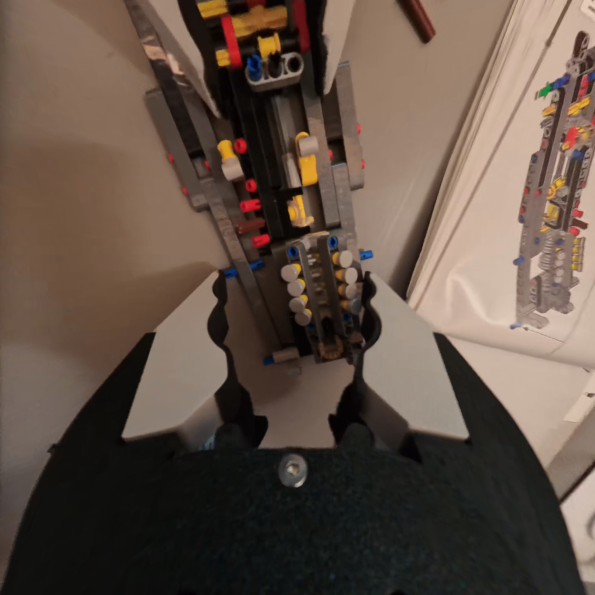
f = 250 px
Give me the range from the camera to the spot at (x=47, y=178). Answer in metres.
0.128
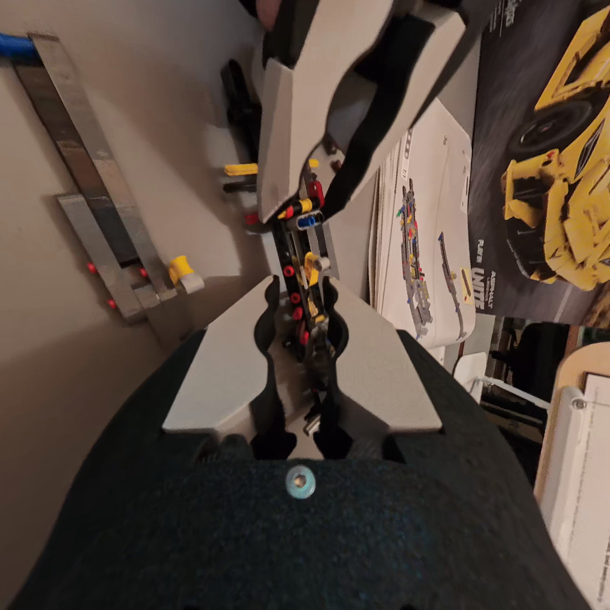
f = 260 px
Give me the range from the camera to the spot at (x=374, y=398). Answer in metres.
0.070
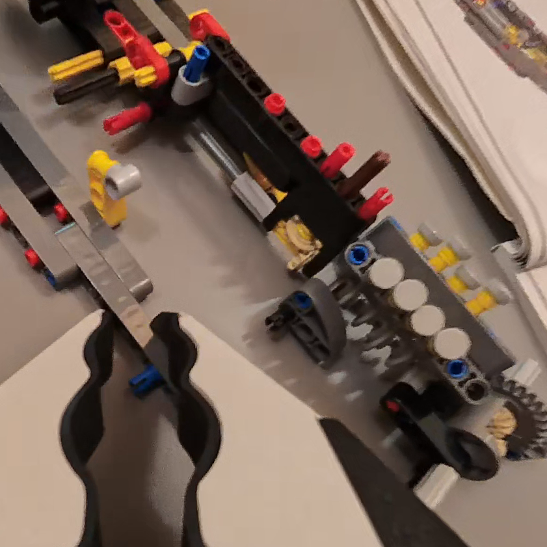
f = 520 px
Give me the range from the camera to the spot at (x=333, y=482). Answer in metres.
0.082
